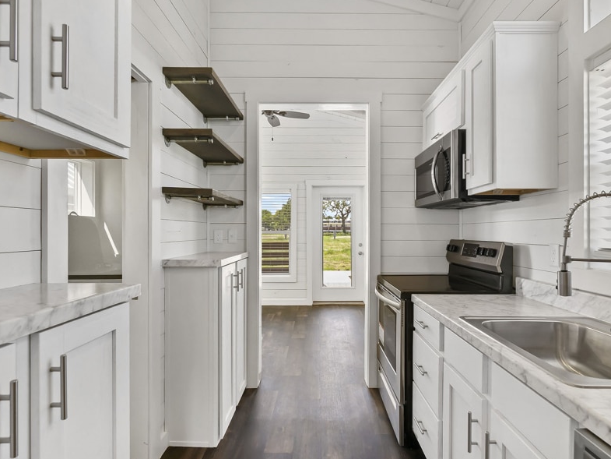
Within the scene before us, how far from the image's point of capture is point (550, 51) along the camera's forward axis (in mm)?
1778

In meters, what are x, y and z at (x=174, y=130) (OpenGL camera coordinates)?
(-0.74, 0.56, -2.19)

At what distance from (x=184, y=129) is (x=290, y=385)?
2119 mm

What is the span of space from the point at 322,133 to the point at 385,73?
310cm

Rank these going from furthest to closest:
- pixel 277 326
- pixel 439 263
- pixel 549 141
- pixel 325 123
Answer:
1. pixel 325 123
2. pixel 277 326
3. pixel 439 263
4. pixel 549 141

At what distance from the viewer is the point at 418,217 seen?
3.00m

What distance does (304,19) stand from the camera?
10.0ft

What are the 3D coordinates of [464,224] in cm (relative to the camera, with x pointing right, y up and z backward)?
(125, 4, -291)

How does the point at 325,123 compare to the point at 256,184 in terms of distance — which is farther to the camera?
the point at 325,123

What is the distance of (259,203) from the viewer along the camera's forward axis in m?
3.07

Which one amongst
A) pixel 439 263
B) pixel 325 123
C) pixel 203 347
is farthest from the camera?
pixel 325 123

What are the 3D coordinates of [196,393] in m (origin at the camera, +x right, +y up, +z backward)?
(-0.62, -0.93, -2.19)

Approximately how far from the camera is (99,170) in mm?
2729

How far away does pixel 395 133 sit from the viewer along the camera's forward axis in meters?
3.03

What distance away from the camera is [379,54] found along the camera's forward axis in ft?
9.95

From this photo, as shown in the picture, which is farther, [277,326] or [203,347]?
[277,326]

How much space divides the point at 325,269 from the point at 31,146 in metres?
5.41

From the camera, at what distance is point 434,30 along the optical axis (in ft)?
9.90

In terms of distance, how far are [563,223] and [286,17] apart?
2535 millimetres

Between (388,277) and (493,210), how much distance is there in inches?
33.6

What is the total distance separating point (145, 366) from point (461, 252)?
2080 mm

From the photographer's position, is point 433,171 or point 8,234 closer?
point 8,234

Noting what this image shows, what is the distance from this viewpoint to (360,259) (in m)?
6.30
